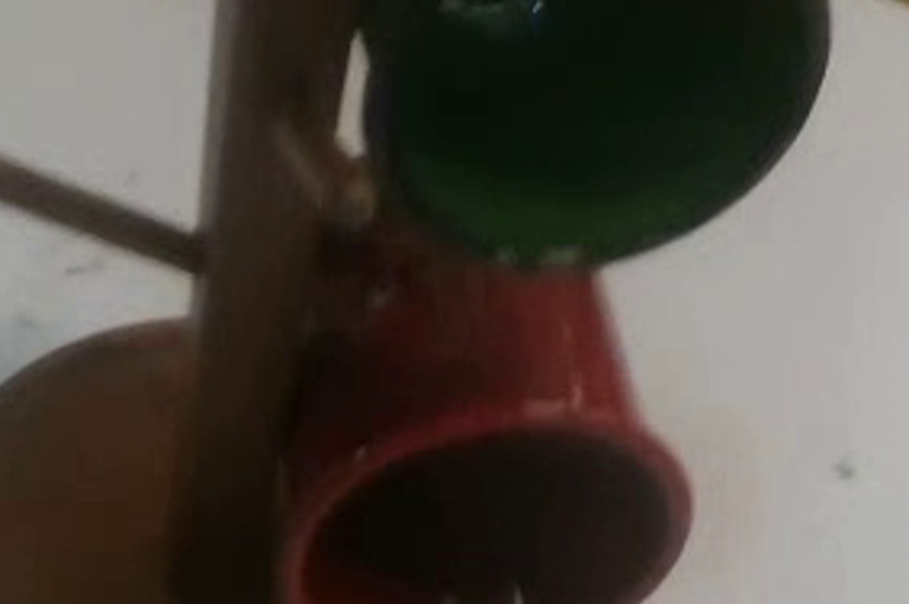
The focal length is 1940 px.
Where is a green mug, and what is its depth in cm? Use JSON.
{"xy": [595, 24], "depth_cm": 41.6}
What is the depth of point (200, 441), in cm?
45.9
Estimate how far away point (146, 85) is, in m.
0.641
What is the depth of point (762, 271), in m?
0.647
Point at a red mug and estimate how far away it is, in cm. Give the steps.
Pixel: (444, 374)
Endpoints: (291, 438), (689, 514)
Size in the image = √((689 − 291)² + (514 − 438)²) = 405 px
Actual size ≈ 9.4 cm
Distance = focal length × actual size / size in the image = 1940 × 9.4 / 405 = 45.0 cm
